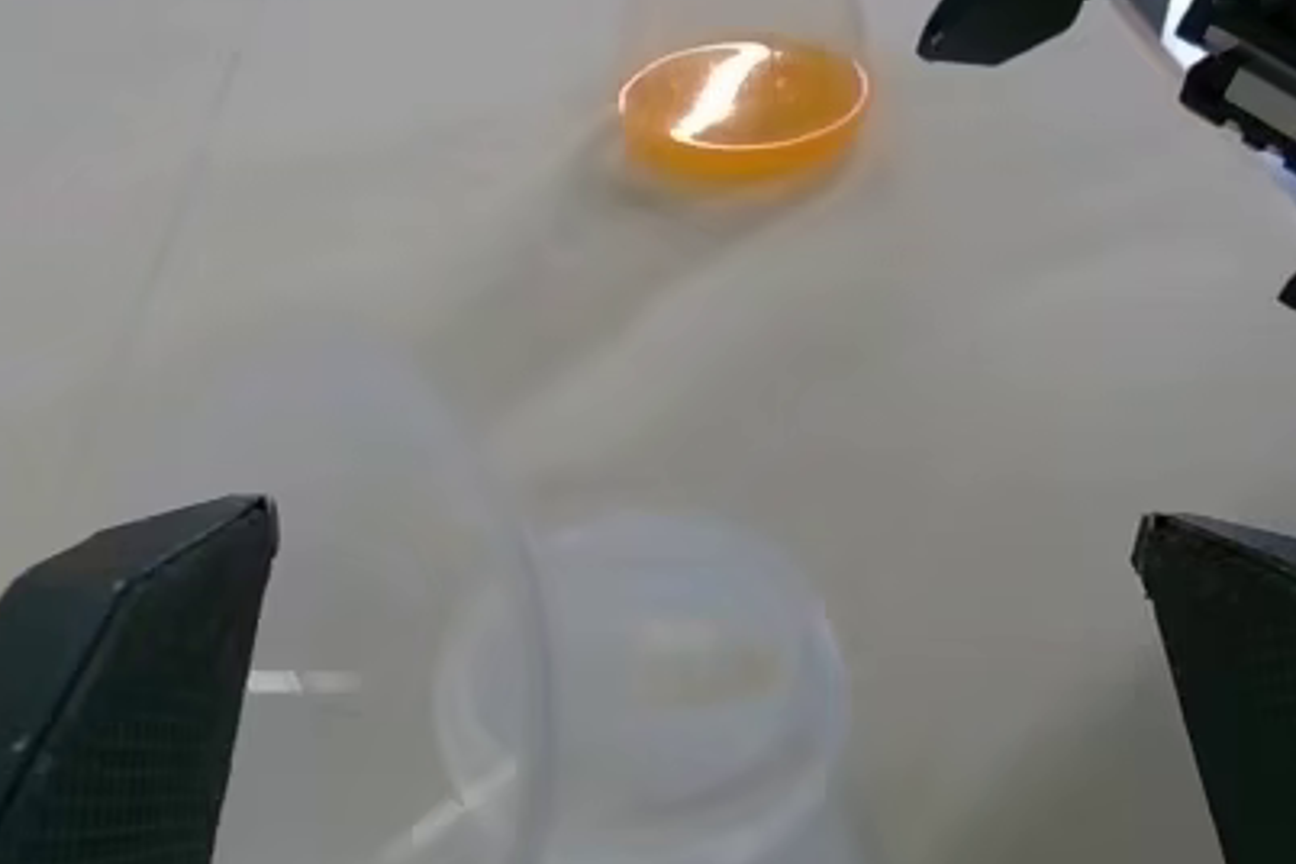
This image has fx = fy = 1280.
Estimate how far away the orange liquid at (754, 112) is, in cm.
45.5
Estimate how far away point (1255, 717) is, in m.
0.085
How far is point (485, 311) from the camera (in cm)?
42.9
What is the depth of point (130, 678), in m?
0.071
